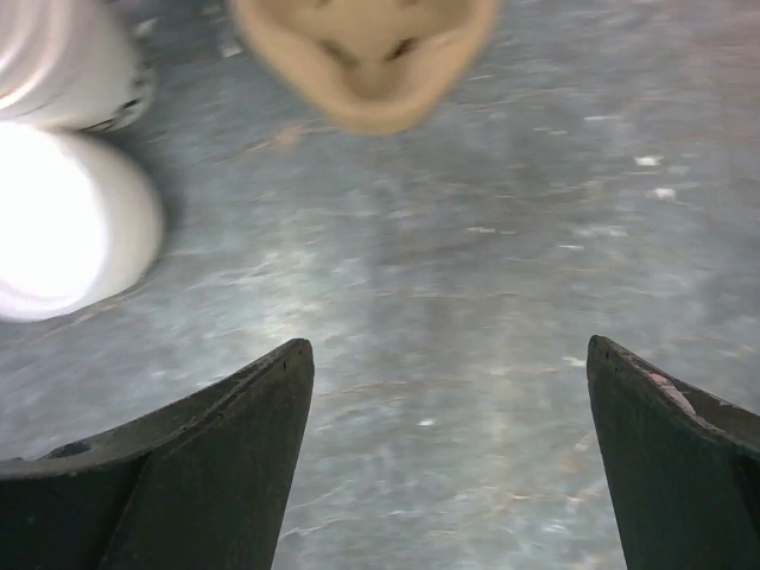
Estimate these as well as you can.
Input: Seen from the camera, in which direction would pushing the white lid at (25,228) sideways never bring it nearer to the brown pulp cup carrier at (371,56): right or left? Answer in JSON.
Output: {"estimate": "left"}
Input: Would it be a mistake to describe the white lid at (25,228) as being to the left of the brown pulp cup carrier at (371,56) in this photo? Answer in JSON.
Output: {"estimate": "no"}
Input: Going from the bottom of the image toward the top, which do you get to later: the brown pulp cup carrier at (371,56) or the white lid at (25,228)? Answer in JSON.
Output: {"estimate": "the brown pulp cup carrier"}
